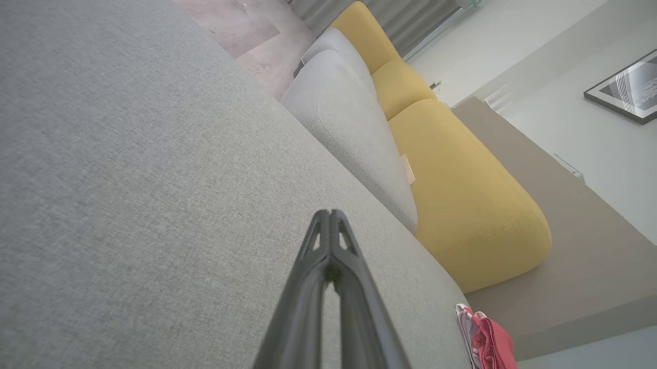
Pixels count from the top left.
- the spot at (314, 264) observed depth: 2.9 in
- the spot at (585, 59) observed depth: 62.7 in
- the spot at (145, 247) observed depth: 5.6 in
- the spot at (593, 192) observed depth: 33.9 in
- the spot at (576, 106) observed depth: 56.8 in
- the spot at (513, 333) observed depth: 30.6 in
